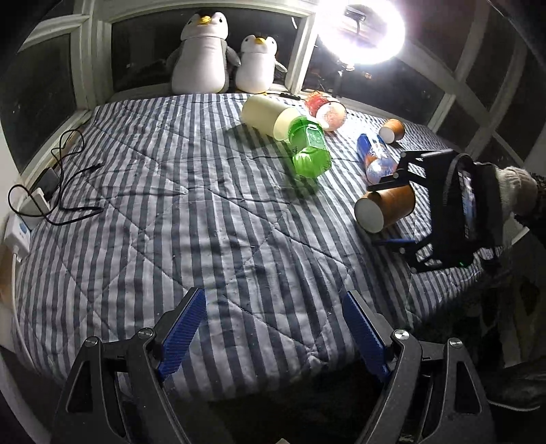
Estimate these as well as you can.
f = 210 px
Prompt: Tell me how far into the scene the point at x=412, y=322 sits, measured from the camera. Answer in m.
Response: 0.220 m.

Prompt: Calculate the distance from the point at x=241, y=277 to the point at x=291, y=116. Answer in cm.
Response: 30.1 cm.

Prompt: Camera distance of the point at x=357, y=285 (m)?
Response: 0.231 m.

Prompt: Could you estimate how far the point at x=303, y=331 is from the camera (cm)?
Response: 19.3 cm.

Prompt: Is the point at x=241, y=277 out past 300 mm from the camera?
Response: No.

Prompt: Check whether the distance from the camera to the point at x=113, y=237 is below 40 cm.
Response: Yes.

